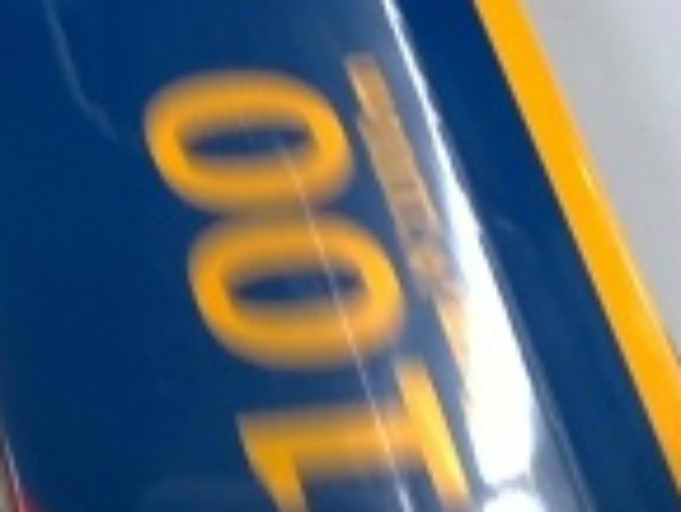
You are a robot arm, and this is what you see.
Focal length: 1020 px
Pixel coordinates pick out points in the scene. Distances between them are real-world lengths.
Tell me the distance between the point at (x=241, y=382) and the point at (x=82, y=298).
1.5cm
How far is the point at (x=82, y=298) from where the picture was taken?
8.2cm
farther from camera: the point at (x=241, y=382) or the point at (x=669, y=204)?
the point at (x=669, y=204)
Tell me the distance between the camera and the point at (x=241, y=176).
8.6cm
